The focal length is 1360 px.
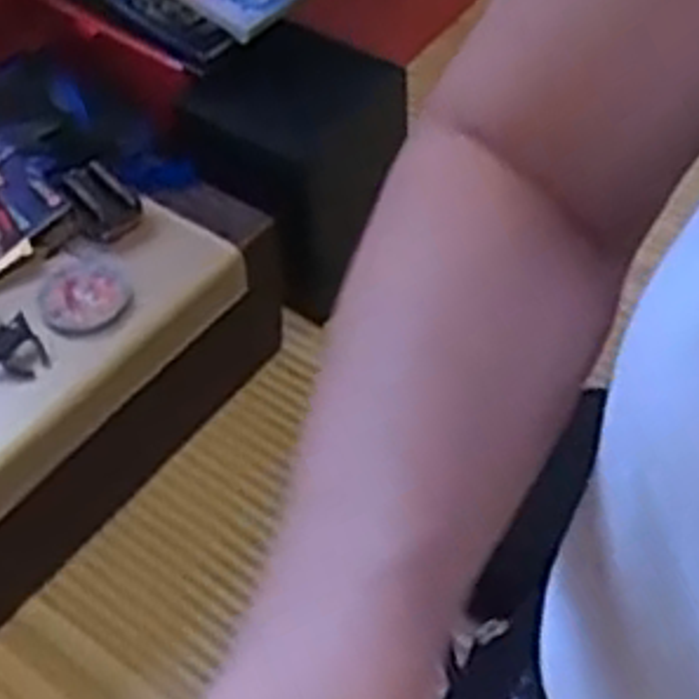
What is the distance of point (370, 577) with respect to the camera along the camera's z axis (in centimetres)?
31.7

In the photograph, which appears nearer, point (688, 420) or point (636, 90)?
point (688, 420)

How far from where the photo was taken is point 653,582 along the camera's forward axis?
0.363 metres

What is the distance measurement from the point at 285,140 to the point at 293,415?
0.166 metres

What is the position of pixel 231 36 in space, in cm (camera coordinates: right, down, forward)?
(-6.7, -17.8, 75.8)

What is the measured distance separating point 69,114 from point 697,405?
523 millimetres

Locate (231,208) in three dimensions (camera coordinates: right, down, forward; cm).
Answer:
(-6.5, -7.8, 74.5)

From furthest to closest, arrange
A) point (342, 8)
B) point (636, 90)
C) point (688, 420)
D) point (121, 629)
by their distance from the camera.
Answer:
1. point (342, 8)
2. point (121, 629)
3. point (636, 90)
4. point (688, 420)

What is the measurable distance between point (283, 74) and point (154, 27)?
0.266ft

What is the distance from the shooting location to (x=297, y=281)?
0.811 metres

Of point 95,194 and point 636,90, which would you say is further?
point 95,194

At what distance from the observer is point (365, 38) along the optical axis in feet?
3.251

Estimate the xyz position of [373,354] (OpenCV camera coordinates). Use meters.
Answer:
(0.006, 0.001, 0.373)

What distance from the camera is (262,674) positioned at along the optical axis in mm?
309

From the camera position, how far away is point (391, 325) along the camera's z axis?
0.379 meters

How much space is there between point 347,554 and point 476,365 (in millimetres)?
73

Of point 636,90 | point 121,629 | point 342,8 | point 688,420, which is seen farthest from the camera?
point 342,8

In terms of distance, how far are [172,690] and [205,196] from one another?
261 millimetres

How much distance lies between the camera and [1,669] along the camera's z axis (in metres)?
0.693

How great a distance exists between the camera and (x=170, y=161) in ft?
2.513

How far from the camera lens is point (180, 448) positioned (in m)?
0.799

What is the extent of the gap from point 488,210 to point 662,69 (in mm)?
64
